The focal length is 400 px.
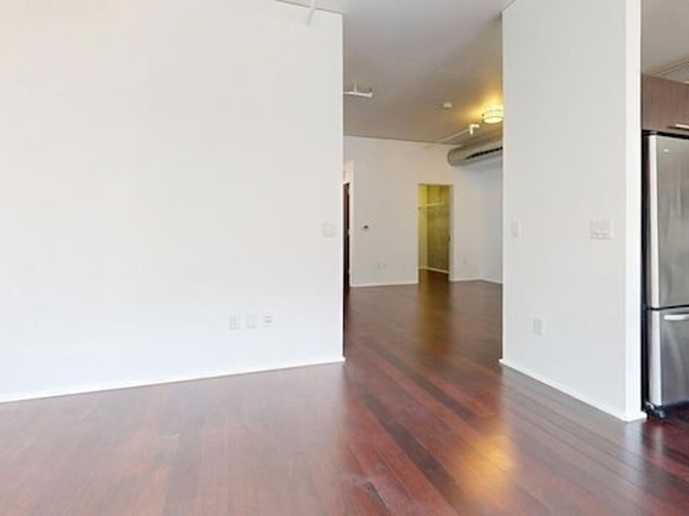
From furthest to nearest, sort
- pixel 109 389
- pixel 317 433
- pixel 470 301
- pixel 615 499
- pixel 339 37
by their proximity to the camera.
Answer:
1. pixel 470 301
2. pixel 339 37
3. pixel 109 389
4. pixel 317 433
5. pixel 615 499

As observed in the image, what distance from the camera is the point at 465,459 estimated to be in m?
1.92

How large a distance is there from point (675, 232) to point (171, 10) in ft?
11.9

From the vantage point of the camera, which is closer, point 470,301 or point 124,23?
point 124,23

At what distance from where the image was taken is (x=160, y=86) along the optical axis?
2785mm

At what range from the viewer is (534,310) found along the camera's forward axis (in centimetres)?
303

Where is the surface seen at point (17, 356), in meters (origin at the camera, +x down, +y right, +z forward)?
(0.65, -2.14, 2.49)

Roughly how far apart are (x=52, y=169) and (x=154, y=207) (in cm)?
66

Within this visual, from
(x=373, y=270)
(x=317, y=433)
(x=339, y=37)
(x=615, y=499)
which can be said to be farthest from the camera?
(x=373, y=270)

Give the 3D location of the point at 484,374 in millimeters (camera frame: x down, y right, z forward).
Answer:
(873, 1034, 3050)

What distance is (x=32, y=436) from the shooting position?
204 centimetres

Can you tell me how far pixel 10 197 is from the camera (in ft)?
8.03

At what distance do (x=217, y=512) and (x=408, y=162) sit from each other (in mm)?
7071

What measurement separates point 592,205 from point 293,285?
83.2 inches

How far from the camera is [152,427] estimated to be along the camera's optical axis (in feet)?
7.11

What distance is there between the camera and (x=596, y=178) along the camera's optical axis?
254 cm

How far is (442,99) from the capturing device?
5.46 metres

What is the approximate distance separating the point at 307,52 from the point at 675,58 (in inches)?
148

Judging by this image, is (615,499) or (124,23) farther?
(124,23)

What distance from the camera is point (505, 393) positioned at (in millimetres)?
2717

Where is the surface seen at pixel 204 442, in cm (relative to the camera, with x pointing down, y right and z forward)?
(95, -73, 202)

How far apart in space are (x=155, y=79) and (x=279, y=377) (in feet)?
7.68
